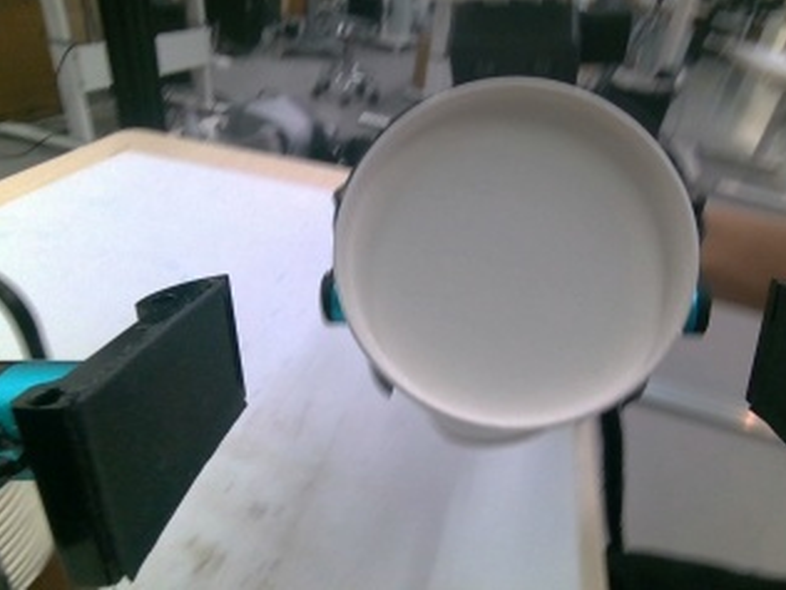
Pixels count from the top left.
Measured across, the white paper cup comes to 6.0 cm.
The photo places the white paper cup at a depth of 9.4 cm.
